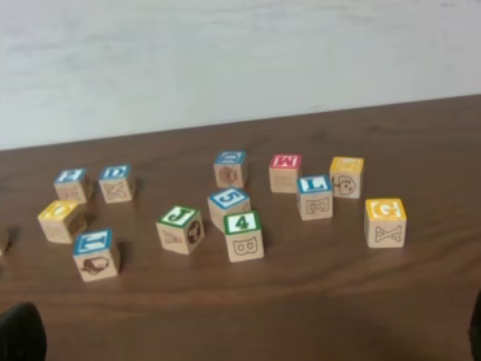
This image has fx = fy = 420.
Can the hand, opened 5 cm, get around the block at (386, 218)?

yes

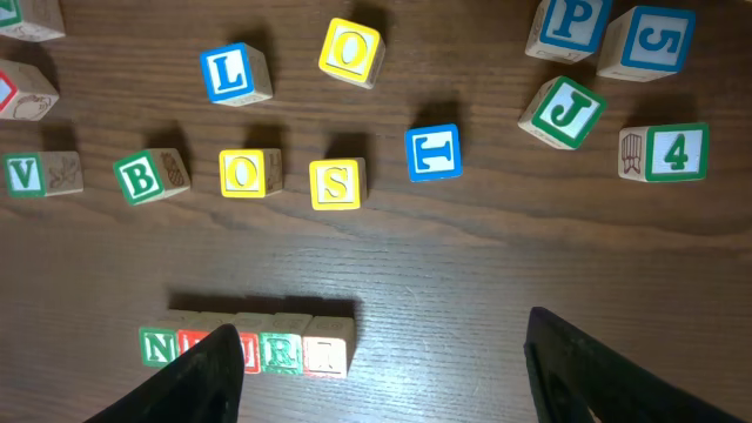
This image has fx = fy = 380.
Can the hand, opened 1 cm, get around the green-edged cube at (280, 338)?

no

